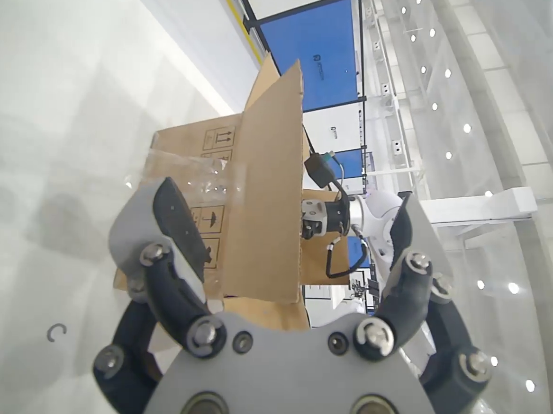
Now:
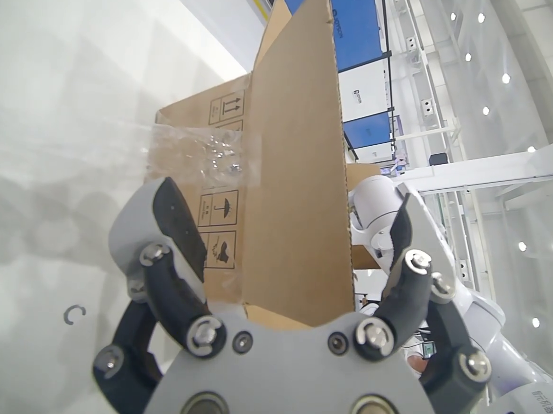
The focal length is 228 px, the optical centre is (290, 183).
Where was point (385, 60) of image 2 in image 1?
[360, 103]
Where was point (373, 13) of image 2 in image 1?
[352, 61]
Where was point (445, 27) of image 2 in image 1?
[416, 78]
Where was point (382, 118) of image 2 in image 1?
[355, 154]
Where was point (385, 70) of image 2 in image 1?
[360, 110]
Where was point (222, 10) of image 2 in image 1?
[214, 42]
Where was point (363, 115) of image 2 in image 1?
[338, 150]
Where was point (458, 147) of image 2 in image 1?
[423, 186]
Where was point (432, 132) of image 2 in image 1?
[401, 171]
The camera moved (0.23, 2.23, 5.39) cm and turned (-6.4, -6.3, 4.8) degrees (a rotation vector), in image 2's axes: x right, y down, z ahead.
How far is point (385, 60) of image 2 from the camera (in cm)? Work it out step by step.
In image 1: (360, 103)
Lens distortion: small
Without the rotation = (360, 103) rotated by (6.4, 6.3, -4.8) degrees = (384, 62)
Disparity in y = 62 - 60 = 2 px, too small to triangulate
Depth: about 291.3 cm
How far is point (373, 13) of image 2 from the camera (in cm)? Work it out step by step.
In image 1: (352, 61)
Lens distortion: too large to triangulate
Depth: about 231.7 cm
